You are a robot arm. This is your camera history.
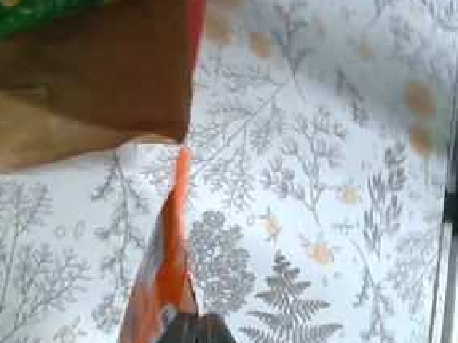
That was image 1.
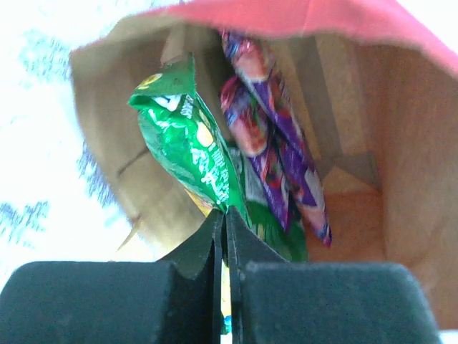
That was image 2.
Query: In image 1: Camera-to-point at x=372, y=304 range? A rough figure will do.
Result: Its depth is about 45 cm.
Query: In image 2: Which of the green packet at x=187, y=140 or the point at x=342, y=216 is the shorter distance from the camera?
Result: Pretty sure it's the green packet at x=187, y=140.
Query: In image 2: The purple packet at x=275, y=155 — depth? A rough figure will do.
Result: 29 cm or so.
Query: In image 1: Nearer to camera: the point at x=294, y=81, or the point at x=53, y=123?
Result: The point at x=53, y=123 is in front.
